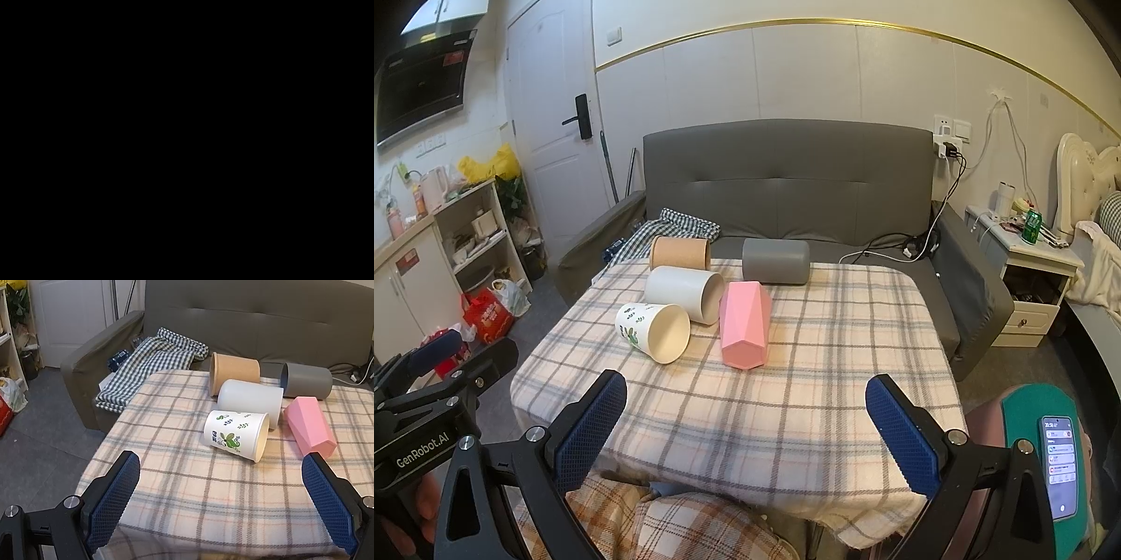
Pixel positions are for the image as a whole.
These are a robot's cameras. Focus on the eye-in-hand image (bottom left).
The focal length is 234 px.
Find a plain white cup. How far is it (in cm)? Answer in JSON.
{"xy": [251, 401], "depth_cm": 36.4}
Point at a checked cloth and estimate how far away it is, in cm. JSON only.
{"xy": [153, 363], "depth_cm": 90.4}
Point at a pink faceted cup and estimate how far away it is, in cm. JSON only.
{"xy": [309, 426], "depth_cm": 32.6}
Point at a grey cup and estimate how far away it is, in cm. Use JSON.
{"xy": [306, 380], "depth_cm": 44.2}
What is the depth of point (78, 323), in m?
1.360
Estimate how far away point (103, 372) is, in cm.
90.4
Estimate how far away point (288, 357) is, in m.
1.073
